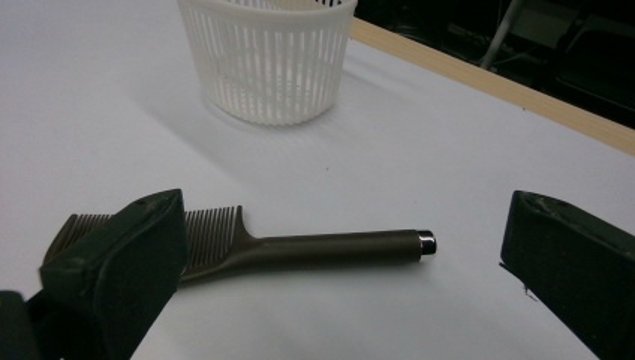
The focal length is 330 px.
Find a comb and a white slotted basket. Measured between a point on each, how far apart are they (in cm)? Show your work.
Comb: at (228, 252), depth ~ 17.8 cm
White slotted basket: at (267, 44), depth ~ 20.8 cm
Difference across the image ~ 12.8 cm
Depth difference = 20.8 - 17.8 = 3.0 cm
Total distance = sqrt(difference across the image**2 + depth difference**2) = sqrt(12.8**2 + 3.0**2) = 13.1 cm
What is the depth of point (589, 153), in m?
0.269
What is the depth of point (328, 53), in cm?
23.3
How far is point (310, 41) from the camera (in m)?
0.215
